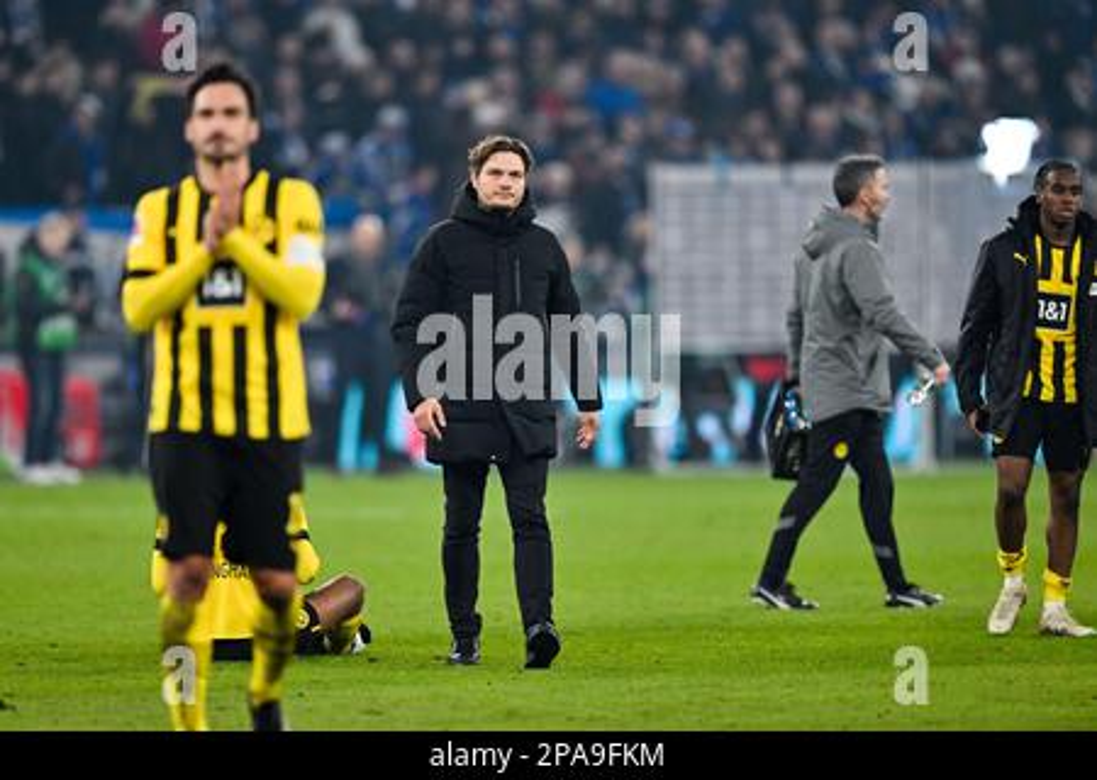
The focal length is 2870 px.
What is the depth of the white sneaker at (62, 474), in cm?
2537.5
